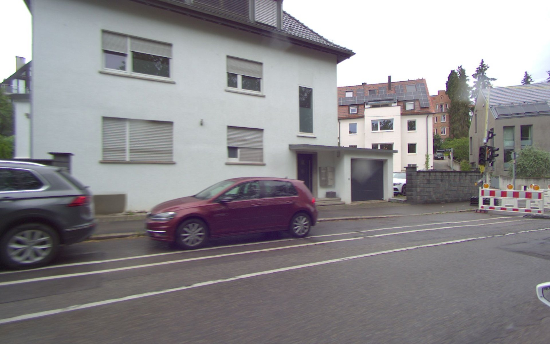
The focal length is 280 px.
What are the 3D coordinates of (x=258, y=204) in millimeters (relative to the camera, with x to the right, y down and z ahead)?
(-429, 663, 6427)

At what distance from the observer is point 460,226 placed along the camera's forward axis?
858 cm

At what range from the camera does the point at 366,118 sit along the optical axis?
3824cm

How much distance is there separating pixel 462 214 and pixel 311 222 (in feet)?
24.8

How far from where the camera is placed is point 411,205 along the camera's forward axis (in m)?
13.6

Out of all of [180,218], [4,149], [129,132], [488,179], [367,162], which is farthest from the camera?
[488,179]

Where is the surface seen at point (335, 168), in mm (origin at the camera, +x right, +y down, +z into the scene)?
(3004, -274, 14661)

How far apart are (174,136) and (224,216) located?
6.10 metres

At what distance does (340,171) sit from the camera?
47.0 feet

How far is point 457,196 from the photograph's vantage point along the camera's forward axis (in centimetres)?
1624

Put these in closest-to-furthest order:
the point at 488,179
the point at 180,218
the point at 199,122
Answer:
1. the point at 180,218
2. the point at 199,122
3. the point at 488,179

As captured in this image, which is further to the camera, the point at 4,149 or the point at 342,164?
the point at 4,149

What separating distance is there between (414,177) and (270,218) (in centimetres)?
1095

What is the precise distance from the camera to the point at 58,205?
4.65 meters

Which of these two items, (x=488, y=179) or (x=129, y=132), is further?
(x=488, y=179)

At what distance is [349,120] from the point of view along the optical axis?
132ft

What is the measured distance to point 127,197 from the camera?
33.4 ft

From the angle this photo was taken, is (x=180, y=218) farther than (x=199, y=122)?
No

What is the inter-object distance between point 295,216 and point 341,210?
4.71 meters

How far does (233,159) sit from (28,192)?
26.5 ft

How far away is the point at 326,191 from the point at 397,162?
26653 millimetres

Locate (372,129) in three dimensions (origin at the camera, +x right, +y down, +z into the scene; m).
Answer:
(12.97, -5.85, 38.30)

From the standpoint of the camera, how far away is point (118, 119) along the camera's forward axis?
33.2ft
